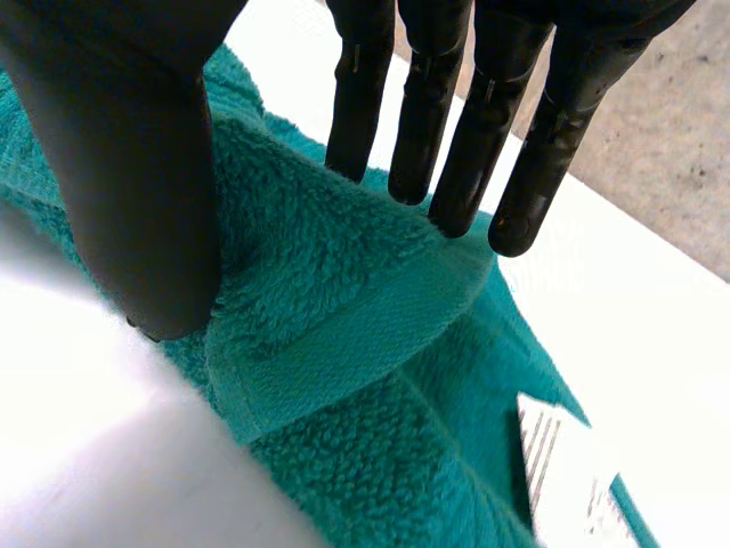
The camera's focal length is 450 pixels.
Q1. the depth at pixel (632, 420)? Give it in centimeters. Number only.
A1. 18.6

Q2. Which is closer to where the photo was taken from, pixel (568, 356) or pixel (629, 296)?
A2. pixel (568, 356)

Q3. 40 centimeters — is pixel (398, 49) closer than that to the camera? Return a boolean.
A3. False

